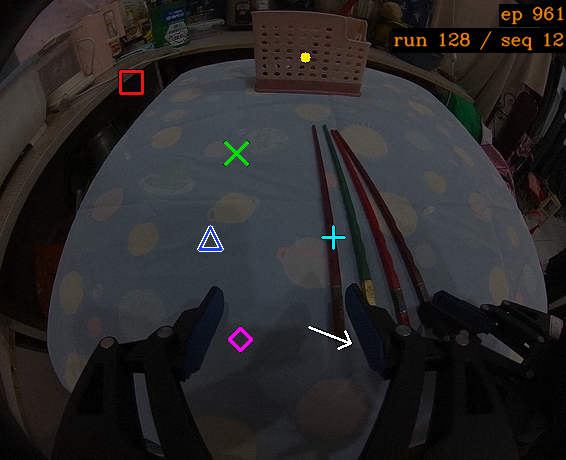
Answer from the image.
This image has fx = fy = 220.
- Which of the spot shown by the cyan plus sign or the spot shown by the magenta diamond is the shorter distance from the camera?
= spot shown by the magenta diamond
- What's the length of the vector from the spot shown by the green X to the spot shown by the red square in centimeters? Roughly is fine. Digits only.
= 56
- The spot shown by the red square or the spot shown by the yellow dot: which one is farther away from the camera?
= spot shown by the red square
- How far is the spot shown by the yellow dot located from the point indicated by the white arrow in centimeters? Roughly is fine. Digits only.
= 37
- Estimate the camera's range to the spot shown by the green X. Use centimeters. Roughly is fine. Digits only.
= 22
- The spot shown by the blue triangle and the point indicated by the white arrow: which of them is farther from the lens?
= spot shown by the blue triangle
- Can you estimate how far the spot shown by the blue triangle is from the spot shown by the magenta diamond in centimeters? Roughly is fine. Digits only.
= 8
